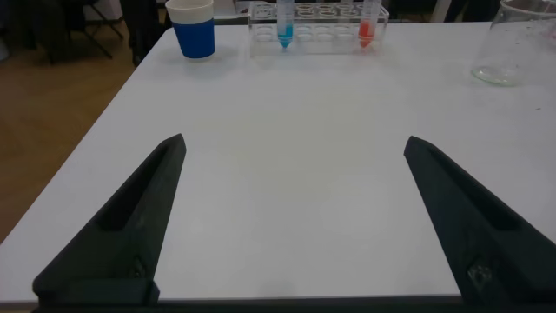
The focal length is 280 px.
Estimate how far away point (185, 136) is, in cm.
35.3
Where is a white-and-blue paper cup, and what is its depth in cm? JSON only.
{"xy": [192, 13], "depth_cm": 43.7}
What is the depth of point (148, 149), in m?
0.34
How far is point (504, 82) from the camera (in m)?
0.42
